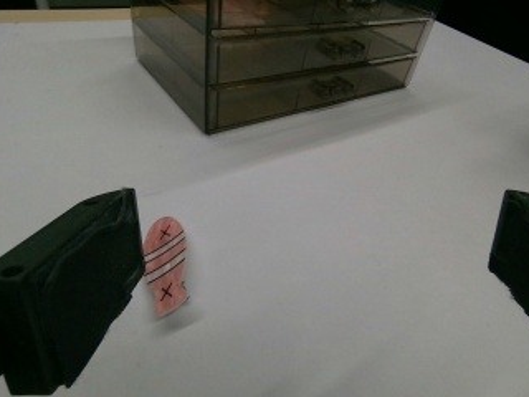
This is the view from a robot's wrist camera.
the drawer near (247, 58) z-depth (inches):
9
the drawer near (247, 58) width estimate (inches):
1
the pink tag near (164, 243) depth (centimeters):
17
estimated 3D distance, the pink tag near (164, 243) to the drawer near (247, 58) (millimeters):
132
